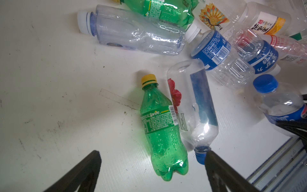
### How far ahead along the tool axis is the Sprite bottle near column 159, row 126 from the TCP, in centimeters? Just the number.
6

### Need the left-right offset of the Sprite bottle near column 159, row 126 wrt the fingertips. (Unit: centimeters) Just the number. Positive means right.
+1

